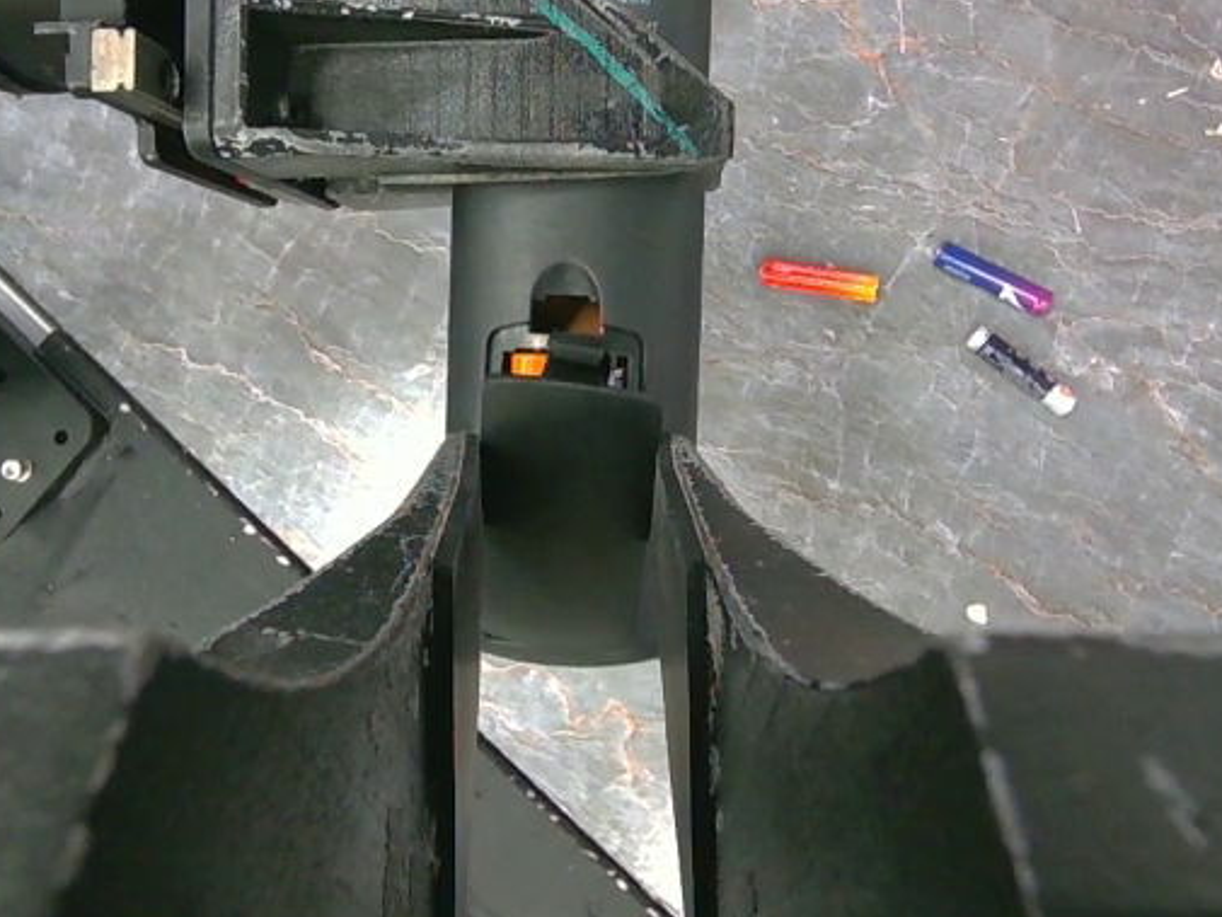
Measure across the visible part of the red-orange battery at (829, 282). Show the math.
Physical size ≈ 4.3 cm
Opposite edges: (760, 271), (877, 290)
Apparent size = sqrt((877 - 760)^2 + (290 - 271)^2) = 119 px
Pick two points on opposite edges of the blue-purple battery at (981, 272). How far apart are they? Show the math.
Physical size ≈ 4.4 cm
Opposite edges: (936, 251), (1050, 306)
Apparent size = sqrt((1050 - 936)^2 + (306 - 251)^2) = 127 px
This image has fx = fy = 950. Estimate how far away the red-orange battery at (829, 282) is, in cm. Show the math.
Distance = focal length * physical size / apparent size = 950 * 4.3 / 119 = 34.3 cm
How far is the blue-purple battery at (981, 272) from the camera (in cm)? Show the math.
Distance = focal length * physical size / apparent size = 950 * 4.4 / 127 = 32.9 cm
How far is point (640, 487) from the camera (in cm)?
15.1
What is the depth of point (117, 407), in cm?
38.7
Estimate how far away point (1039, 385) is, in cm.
33.5
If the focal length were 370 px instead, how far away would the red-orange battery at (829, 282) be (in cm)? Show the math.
Distance = focal length * physical size / apparent size = 370 * 4.3 / 119 = 13.4 cm
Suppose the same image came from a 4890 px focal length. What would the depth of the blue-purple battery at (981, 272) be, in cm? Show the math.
Distance = focal length * physical size / apparent size = 4890 * 4.4 / 127 = 169.4 cm
